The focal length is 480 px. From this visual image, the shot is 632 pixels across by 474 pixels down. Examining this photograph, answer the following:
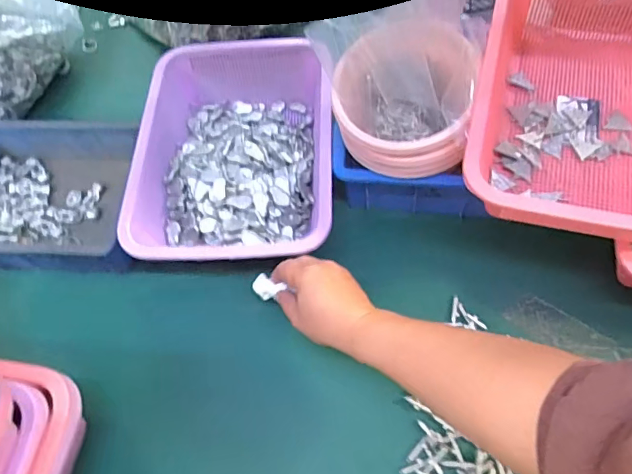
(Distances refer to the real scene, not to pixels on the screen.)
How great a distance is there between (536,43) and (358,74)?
23.5 cm

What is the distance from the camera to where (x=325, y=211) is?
50.1 centimetres

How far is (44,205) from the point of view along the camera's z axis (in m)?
0.622

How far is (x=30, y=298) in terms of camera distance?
1.848 ft

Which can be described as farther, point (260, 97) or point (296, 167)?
point (260, 97)

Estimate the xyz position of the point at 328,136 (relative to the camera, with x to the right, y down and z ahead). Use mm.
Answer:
(14, -112, 537)

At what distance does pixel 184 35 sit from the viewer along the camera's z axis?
2.230 feet

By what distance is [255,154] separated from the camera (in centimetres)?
56.8

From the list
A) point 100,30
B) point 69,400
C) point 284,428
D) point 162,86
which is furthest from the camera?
point 100,30

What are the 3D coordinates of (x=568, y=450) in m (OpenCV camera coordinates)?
(0.135, 0.114, 0.251)

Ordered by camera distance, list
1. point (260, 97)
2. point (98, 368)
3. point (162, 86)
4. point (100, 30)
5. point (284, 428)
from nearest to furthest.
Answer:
point (284, 428)
point (98, 368)
point (162, 86)
point (260, 97)
point (100, 30)

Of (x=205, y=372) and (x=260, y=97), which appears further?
(x=260, y=97)

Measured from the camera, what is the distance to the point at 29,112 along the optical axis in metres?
0.706

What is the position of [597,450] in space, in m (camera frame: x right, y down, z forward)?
(0.146, 0.111, 0.245)

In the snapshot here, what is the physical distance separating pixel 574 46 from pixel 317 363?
46.8 centimetres

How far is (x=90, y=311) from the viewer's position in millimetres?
548

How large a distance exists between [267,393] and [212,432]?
62 millimetres

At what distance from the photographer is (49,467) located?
398mm

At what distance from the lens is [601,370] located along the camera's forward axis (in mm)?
252

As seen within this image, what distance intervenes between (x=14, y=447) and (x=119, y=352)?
14.1cm

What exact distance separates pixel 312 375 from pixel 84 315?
0.871ft

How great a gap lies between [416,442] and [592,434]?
231mm

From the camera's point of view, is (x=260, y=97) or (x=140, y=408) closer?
(x=140, y=408)
